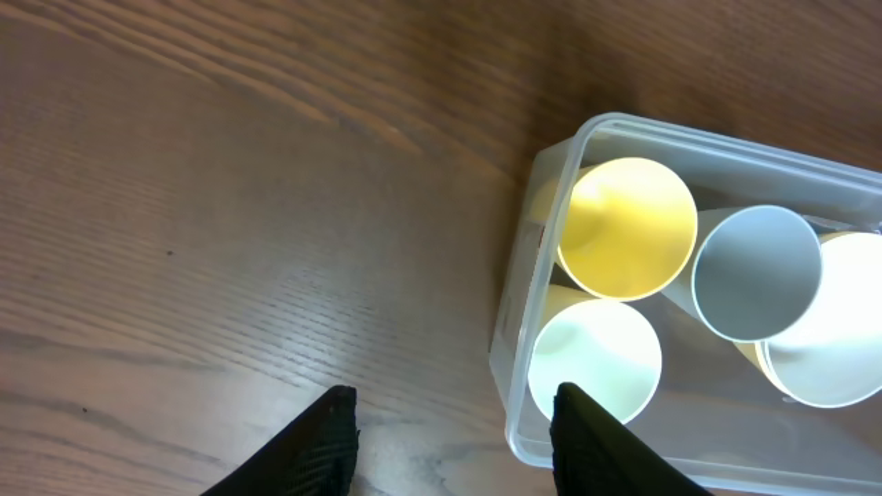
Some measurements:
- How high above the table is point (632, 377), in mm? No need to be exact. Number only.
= 82
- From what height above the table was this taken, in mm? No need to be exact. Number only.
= 306
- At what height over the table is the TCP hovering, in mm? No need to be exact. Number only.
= 217
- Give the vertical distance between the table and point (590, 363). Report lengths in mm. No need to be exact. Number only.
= 79
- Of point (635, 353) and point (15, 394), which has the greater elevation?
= point (635, 353)
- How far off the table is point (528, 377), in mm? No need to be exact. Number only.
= 91
